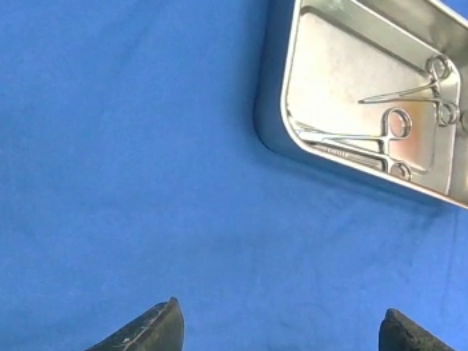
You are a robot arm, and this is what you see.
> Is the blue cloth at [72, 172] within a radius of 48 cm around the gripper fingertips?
Yes.
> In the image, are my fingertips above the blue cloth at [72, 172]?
No.
